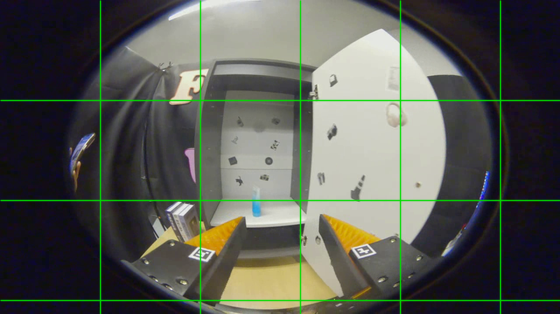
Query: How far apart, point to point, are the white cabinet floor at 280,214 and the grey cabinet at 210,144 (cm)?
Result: approx 40.5 cm
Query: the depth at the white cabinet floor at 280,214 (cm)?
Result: Roughly 53.9 cm.
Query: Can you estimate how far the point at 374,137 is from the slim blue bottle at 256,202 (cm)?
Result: My estimate is 44.0 cm.
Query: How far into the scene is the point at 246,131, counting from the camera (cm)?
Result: 67.5 cm, roughly.
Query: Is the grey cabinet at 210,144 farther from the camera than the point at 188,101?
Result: Nope.
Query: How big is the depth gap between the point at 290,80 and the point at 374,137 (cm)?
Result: Approximately 22.7 cm.
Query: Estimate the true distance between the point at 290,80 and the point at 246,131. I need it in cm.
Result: Best guess: 35.2 cm.
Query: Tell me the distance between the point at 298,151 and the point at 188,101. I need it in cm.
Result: About 75.8 cm, straight-line.
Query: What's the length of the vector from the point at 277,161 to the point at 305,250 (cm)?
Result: Somewhere around 49.6 cm.
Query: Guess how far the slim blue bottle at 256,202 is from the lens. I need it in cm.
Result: The camera is 49.9 cm from the slim blue bottle at 256,202.
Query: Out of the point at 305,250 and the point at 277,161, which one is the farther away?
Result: The point at 277,161 is further.
